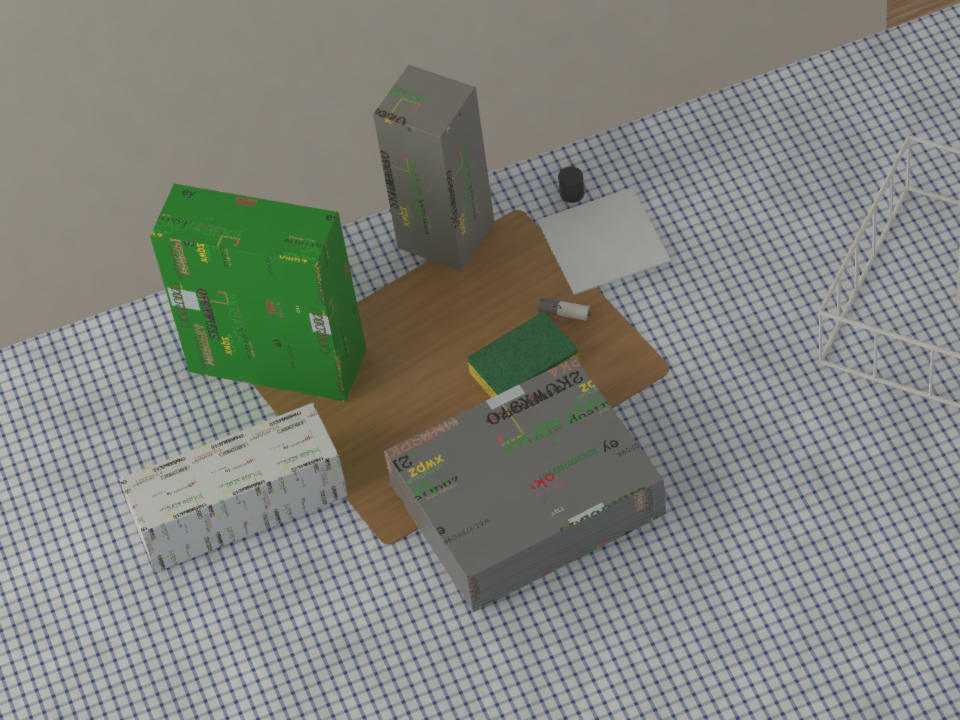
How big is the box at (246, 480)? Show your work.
True size: about 19.4 cm
Endpoints: (136, 525), (334, 446)
Size in the image = sqrt((334 - 136)^2 + (525 - 446)^2) = 213 px
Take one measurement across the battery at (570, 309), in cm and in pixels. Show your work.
True size: about 5.1 cm
Endpoints: (538, 304), (590, 313)
Size in the image = sqrt((590 - 538)^2 + (313 - 304)^2) = 53 px
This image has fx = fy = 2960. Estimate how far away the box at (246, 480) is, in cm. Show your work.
Distance = focal length * true size / size in the image = 2960 * 19.4 / 213 = 269.6 cm
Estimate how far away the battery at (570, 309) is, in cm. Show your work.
Distance = focal length * true size / size in the image = 2960 * 5.1 / 53 = 284.8 cm
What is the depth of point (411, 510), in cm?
272.7
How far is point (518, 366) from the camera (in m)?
2.804
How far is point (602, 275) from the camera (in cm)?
289.0
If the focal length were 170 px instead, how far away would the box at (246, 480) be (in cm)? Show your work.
Distance = focal length * true size / size in the image = 170 * 19.4 / 213 = 15.5 cm
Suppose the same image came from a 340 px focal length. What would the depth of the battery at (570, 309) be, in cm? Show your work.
Distance = focal length * true size / size in the image = 340 * 5.1 / 53 = 32.7 cm
